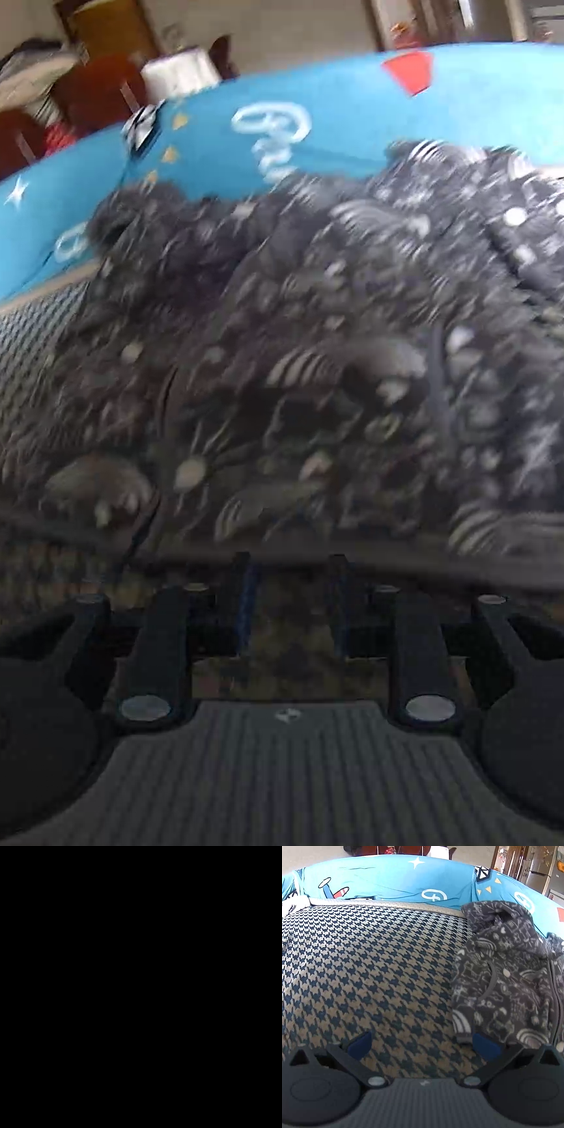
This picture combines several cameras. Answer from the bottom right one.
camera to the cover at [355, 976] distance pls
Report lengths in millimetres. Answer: Roughly 230 millimetres.
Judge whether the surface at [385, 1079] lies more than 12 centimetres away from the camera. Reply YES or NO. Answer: NO
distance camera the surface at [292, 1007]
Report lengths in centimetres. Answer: About 17.1 centimetres from the camera.
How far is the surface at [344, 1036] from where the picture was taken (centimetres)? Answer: Depth: 16.2 centimetres.
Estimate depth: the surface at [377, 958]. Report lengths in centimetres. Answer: 26.8 centimetres, roughly.
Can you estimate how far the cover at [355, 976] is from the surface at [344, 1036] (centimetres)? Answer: Straight line: 10.0 centimetres.
